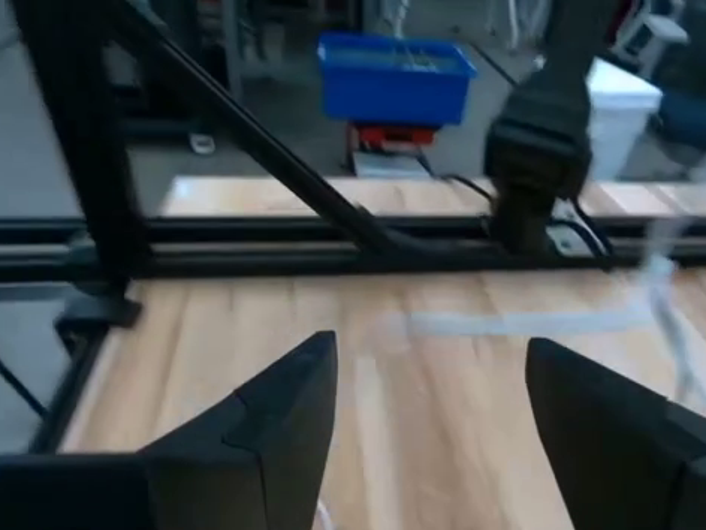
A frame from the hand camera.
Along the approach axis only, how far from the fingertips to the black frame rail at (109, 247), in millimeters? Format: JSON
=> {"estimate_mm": 275}
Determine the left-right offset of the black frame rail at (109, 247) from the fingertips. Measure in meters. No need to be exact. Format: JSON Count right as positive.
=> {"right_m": -0.24}
